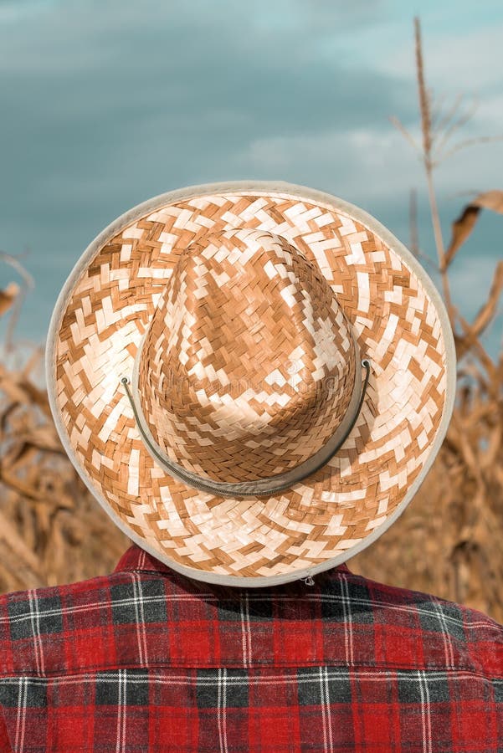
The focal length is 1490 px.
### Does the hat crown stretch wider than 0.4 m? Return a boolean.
false

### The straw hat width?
0.35 m

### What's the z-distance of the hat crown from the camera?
1.23 m

